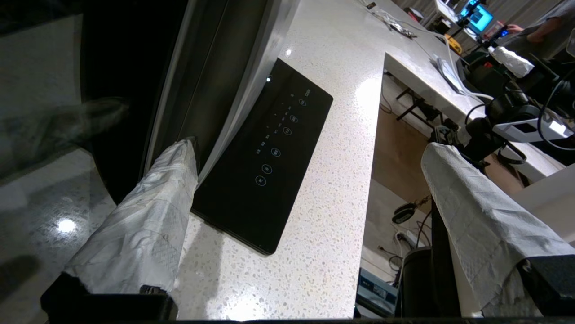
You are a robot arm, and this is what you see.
Query: How far into the scene is pixel x=528, y=223, counting from the camera?
[a] 7.7 cm
[b] 16.2 cm
Result: [a] 7.7 cm
Query: Estimate the distance from the camera to pixel x=534, y=193.
[a] 18.4 cm
[b] 40.4 cm
Result: [b] 40.4 cm
Query: Do you think pixel x=519, y=106 or pixel x=251, y=260 is closer to the camera?
[a] pixel x=251, y=260
[b] pixel x=519, y=106
Result: [a] pixel x=251, y=260
Query: Pixel x=251, y=260 and pixel x=349, y=118: distance?
[a] 31.5 cm
[b] 53.6 cm
[c] 18.5 cm
[d] 91.3 cm
Result: [a] 31.5 cm
Query: What's the z-distance of pixel x=133, y=274 from the camera?
[a] 7.0 cm
[b] 11.4 cm
[c] 4.3 cm
[d] 2.6 cm
Result: [a] 7.0 cm
Query: How far is pixel x=124, y=281 from me, looking through this camera?
[a] 3.7 cm
[b] 6.9 cm
Result: [b] 6.9 cm
